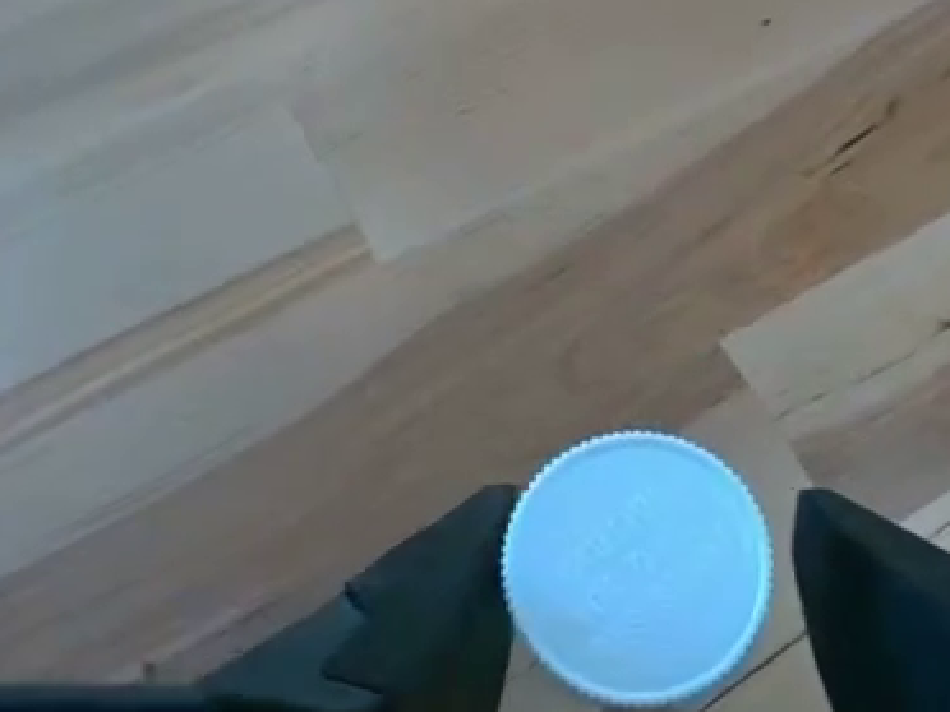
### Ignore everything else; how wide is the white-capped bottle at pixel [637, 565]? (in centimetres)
Approx. 2.6 cm.

